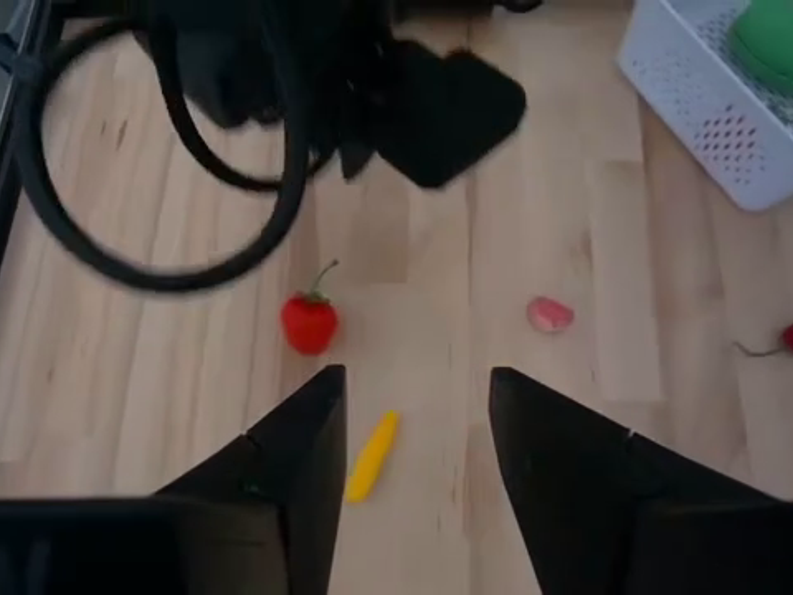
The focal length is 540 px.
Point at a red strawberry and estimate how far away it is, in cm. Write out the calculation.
Position in the image: (309, 314)
Edges: (282, 309), (332, 308)
Span in the image = √((332 - 282)² + (309 - 308)²) = 50 px
True span ≈ 3.5 cm
Distance from the camera = focal length × true span / span in the image = 540 × 3.5 / 50 = 37.8 cm
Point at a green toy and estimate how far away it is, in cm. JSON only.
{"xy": [787, 50], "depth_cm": 39.9}
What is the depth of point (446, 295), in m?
0.408
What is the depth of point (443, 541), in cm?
35.8
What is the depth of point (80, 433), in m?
0.401
